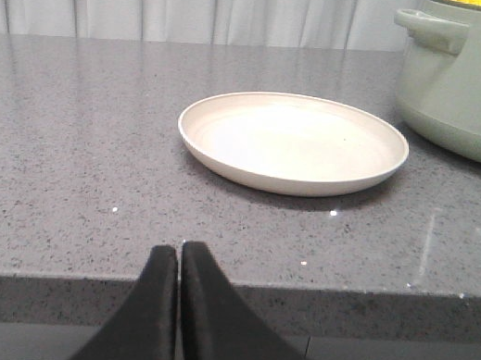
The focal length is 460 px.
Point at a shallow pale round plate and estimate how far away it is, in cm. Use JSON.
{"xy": [275, 142], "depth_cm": 43.8}
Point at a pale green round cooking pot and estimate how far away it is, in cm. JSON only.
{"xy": [440, 90], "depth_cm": 40.6}
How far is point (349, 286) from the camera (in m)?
0.271
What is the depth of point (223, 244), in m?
0.302
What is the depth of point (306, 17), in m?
0.822
